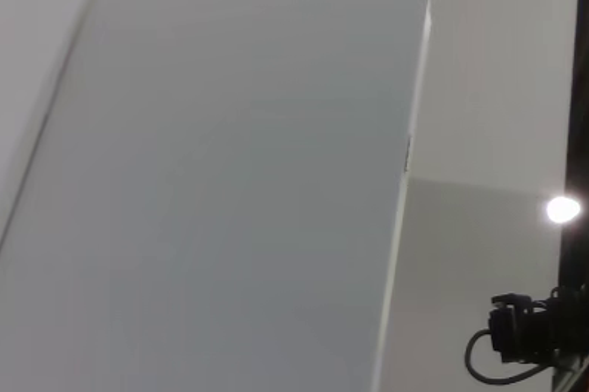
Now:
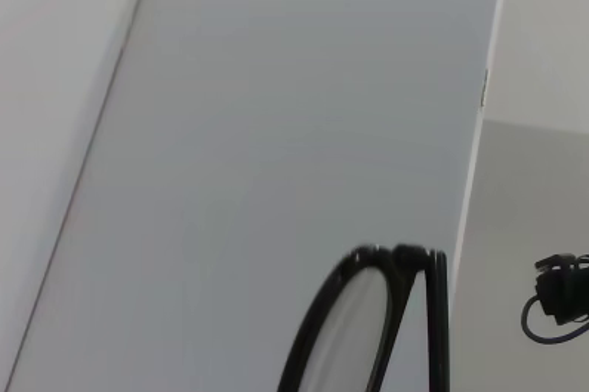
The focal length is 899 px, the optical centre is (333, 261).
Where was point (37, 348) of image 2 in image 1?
out of view
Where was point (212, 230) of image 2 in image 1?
[138, 294]
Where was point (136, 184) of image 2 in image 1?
[61, 249]
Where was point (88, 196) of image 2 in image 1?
[10, 261]
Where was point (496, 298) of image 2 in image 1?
[430, 353]
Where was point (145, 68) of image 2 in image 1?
[71, 134]
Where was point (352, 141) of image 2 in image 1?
[279, 205]
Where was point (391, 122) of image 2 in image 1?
[316, 186]
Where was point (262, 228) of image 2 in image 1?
[189, 292]
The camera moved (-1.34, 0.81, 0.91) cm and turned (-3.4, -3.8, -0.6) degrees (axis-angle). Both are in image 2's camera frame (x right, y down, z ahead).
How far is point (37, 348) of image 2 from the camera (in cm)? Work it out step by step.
Same point in image 1: out of view, so can't triangulate
Estimated depth ≈ 81.8 cm
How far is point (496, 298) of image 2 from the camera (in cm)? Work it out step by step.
Same point in image 1: (430, 353)
Lens distortion: small
Corrected for the turn = (430, 353) rotated by (3.4, 3.8, 0.6) degrees = (490, 301)
Disparity in x = 490 − 496 = -6 px, too small to triangulate
Estimated depth ≈ 197.7 cm
